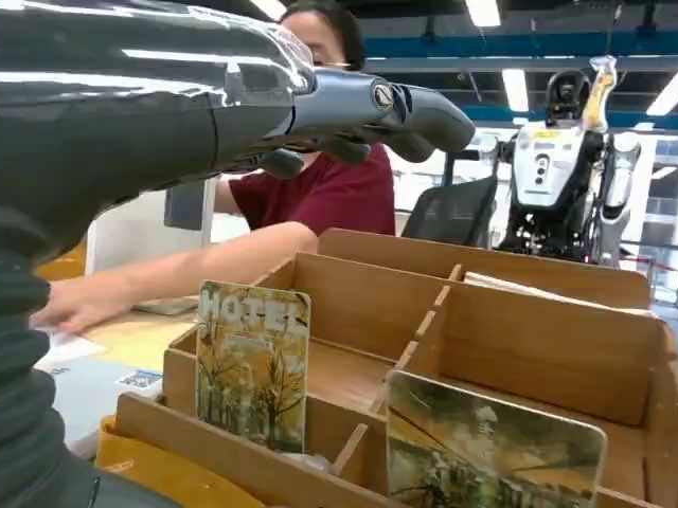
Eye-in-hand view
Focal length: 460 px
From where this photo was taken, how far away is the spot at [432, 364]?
Its depth is about 21.7 centimeters.

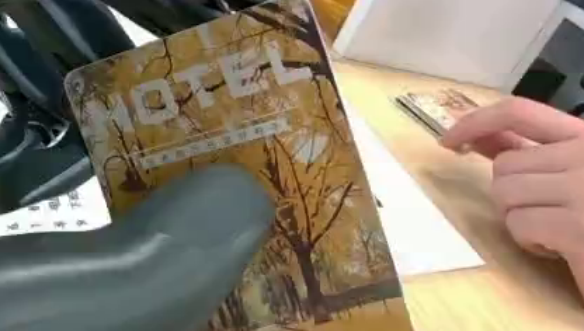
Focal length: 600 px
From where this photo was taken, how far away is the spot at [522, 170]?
Its depth is about 31.0 centimeters.

